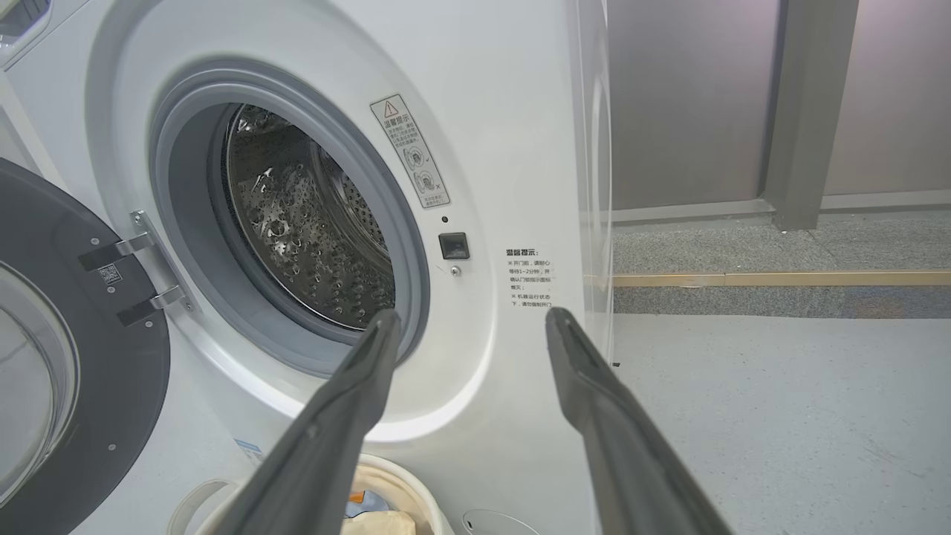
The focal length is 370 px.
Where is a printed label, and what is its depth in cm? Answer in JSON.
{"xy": [391, 110], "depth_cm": 25.7}
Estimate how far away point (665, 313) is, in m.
0.934
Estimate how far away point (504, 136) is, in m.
0.224
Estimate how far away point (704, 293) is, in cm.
88.7
